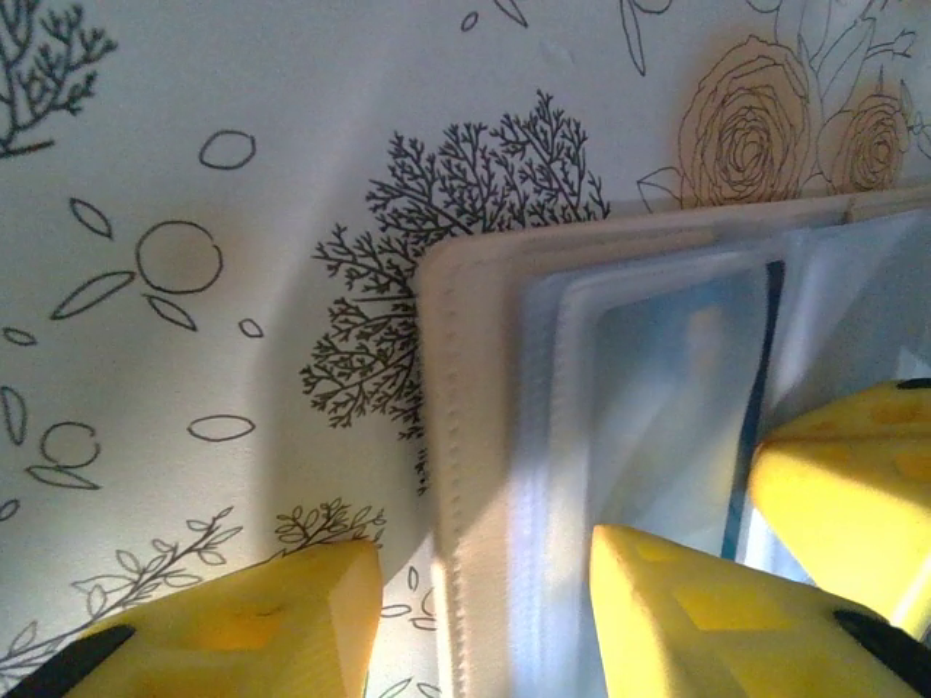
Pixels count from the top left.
Current distance from fingertips to the card holder at pixel (480,335)? Reply in plain English.
=> Measured from the fingertips, the card holder at pixel (480,335) is 3.7 cm away.
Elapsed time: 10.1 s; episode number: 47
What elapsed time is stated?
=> 10.1 s
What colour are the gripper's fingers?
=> The gripper's fingers are yellow with some black parts.
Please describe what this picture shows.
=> The picture shows a robotic gripper above a stitched holder with clear plastic sleeves, which lies on a pale surface printed with flowers, leaves and branches.
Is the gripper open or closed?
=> The gripper is open, as its fingers are spread apart.
